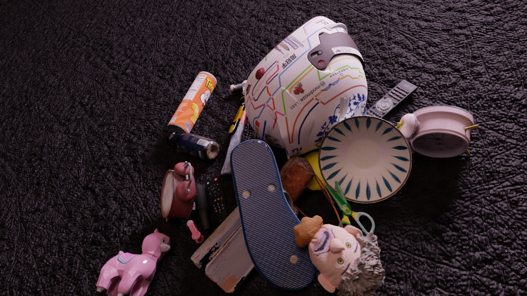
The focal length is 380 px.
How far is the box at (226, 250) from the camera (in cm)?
78.2
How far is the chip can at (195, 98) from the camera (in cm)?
109.5
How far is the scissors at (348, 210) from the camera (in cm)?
73.3
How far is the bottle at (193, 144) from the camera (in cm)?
99.4
